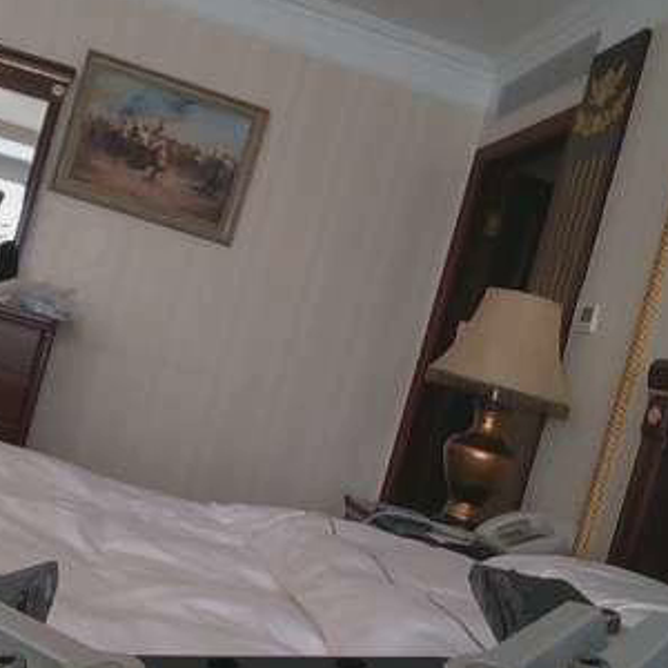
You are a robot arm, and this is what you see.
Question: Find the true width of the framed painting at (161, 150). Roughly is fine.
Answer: 0.8 m

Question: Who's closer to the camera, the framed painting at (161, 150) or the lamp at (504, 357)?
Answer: the lamp

